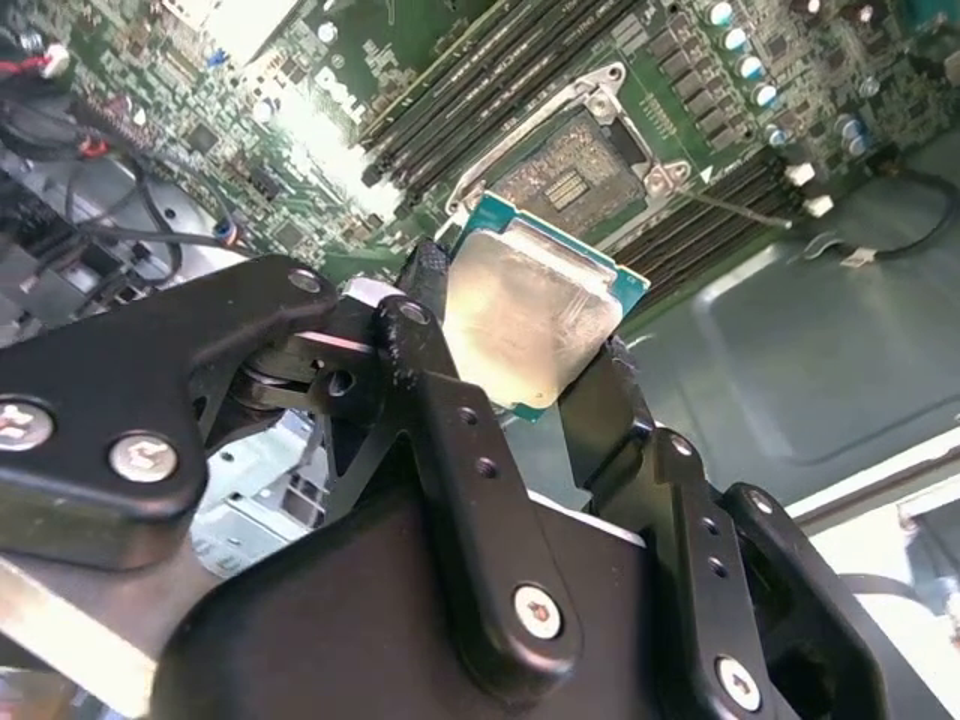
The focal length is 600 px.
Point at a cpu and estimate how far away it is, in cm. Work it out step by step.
Position in the image: (539, 308)
Edges: (449, 270), (594, 354)
Span in the image = √((594 − 449)² + (354 − 270)²) = 168 px
True span ≈ 4.2 cm
Depth = focal length × true span / span in the image = 600 × 4.2 / 168 = 15.0 cm
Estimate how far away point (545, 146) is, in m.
0.273
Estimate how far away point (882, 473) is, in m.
0.189
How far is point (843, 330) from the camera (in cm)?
24.3
